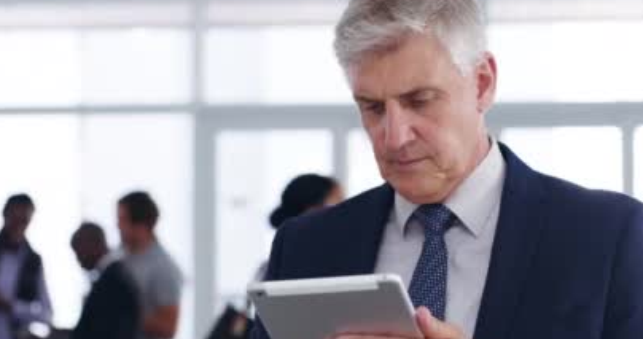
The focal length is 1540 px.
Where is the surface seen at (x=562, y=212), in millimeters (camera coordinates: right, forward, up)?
(309, 1963, -55)

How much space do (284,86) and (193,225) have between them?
1.12 meters

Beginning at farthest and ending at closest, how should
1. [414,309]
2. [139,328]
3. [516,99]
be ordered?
[516,99], [139,328], [414,309]

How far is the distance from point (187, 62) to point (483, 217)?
8.60m

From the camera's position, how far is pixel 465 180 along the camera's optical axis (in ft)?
6.65

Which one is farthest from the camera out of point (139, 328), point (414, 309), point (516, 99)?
point (516, 99)

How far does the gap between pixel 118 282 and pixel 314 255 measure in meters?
4.50

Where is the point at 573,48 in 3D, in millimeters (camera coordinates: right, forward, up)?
(1696, 10328, 813)

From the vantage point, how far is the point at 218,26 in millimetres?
10476

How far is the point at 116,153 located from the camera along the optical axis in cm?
1048

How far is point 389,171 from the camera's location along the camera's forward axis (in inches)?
77.4

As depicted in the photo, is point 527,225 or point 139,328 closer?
point 527,225

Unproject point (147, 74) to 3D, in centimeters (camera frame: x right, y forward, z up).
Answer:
(-119, 1053, 65)

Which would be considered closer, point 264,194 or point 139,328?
point 139,328

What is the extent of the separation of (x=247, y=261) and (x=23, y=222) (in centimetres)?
244

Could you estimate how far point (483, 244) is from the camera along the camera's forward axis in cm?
201

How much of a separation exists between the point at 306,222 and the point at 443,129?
0.28 metres

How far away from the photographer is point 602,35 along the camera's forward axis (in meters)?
10.3

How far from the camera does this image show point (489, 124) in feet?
33.4

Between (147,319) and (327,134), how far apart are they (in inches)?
142

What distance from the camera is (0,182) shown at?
10486mm

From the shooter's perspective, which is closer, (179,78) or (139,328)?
(139,328)

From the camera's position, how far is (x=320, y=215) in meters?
2.14
